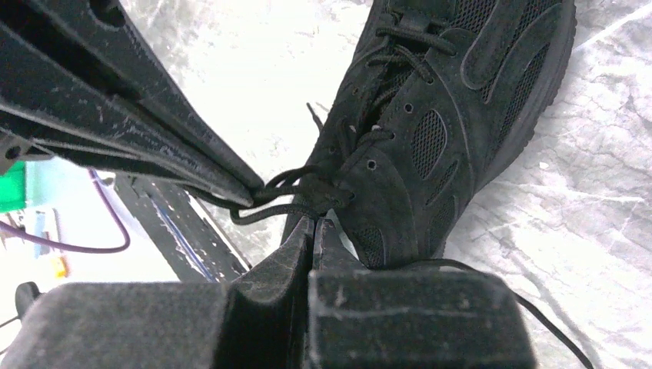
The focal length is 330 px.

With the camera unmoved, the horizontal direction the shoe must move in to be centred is left.
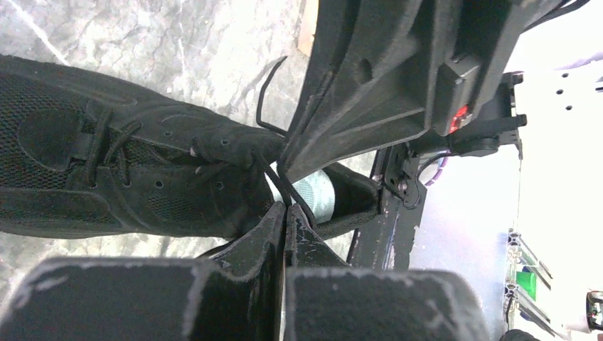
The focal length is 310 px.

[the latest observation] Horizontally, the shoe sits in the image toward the left.
